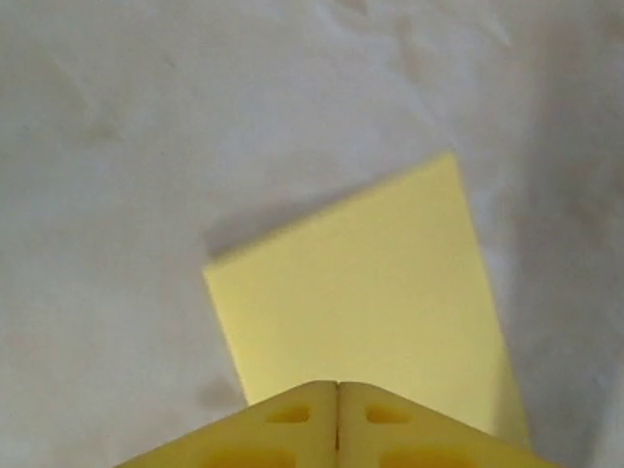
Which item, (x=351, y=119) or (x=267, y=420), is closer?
(x=267, y=420)

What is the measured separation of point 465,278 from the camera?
0.21 m

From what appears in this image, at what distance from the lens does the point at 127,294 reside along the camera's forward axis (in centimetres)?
14.8

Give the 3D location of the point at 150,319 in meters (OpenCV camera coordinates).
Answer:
(-0.037, 0.019, 0.151)

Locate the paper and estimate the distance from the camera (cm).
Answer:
(359, 293), 18.8 cm

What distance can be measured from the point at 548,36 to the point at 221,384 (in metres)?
0.18

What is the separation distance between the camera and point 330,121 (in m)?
0.18

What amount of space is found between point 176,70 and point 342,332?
0.09m

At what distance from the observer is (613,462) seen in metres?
0.27

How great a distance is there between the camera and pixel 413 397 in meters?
0.20

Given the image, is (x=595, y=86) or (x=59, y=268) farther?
(x=595, y=86)

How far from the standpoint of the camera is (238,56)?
0.533 feet

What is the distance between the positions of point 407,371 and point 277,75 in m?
0.10

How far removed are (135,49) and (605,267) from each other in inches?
8.27

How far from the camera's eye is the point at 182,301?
0.512 feet

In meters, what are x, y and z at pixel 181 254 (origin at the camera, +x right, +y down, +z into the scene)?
(-0.031, 0.005, 0.155)

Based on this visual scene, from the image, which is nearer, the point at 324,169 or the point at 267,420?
the point at 267,420

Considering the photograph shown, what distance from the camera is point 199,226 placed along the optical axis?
15.8 cm
